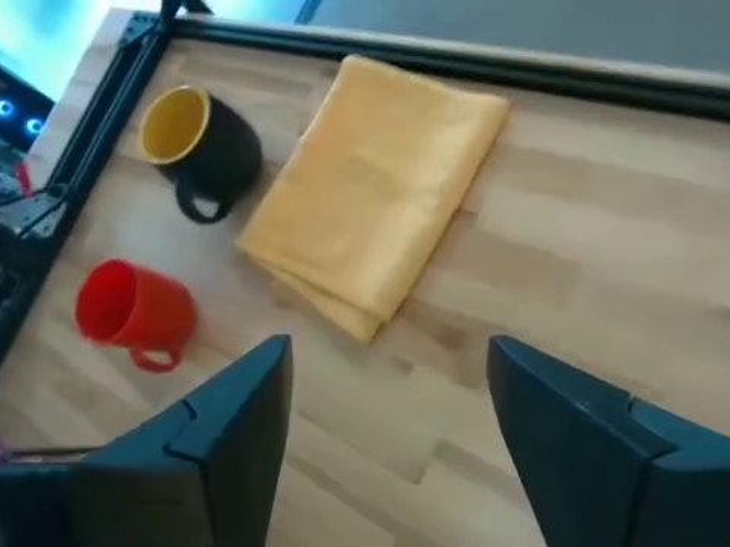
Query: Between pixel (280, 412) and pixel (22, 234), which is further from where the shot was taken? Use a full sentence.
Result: Of pixel (22, 234) and pixel (280, 412), the more remote from the camera is pixel (22, 234).
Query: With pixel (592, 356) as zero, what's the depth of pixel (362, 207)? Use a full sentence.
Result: Along the optical axis, pixel (362, 207) lies beyond pixel (592, 356) by 102 millimeters.
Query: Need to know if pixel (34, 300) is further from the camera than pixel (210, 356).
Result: yes
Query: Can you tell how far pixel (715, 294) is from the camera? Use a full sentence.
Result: Pixel (715, 294) has a depth from the camera of 363 millimeters.
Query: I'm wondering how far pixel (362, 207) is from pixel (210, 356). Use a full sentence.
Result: The distance from pixel (210, 356) to pixel (362, 207) is 224 millimeters.
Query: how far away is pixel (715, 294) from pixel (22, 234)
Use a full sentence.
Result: From pixel (22, 234) to pixel (715, 294) it is 759 millimeters.
